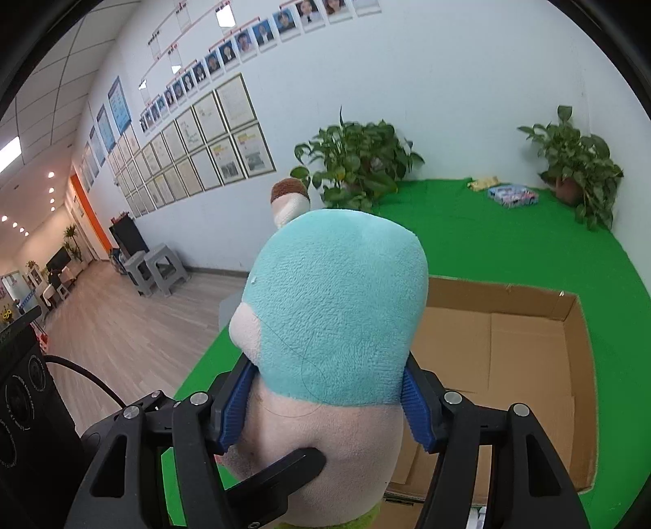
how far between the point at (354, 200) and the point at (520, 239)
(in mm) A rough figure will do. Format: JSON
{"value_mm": 664}

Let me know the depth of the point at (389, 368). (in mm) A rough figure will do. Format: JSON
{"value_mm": 90}

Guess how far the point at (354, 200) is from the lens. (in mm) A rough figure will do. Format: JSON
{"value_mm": 979}

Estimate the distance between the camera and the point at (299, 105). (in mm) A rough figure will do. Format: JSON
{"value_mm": 1036}

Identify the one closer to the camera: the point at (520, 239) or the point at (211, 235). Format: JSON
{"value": "point at (520, 239)"}

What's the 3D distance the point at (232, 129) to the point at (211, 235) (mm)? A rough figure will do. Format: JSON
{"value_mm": 1095}

